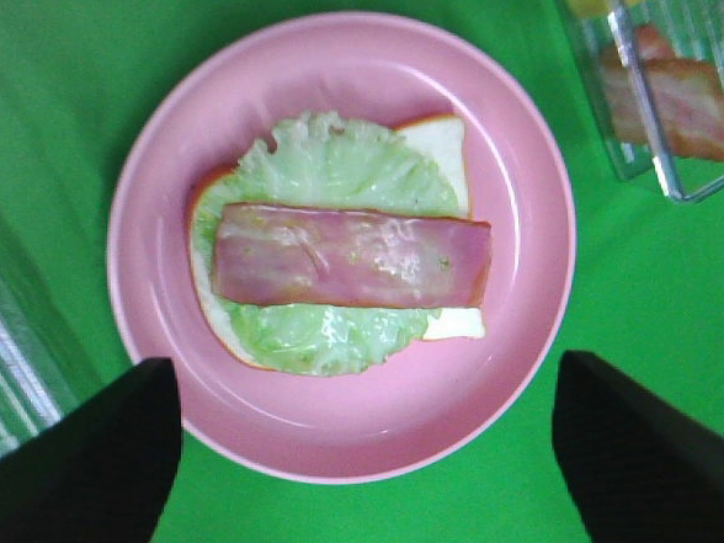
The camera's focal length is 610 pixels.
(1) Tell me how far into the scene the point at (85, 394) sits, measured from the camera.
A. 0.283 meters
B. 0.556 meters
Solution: A
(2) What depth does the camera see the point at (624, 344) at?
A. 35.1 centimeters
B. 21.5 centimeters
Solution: A
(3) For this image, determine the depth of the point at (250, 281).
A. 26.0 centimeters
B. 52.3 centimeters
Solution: A
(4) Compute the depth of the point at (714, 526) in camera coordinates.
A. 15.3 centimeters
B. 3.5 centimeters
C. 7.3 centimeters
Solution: C
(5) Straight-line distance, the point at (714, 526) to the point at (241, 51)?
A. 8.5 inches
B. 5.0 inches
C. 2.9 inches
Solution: A
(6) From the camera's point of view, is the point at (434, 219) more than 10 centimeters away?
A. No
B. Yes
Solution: B
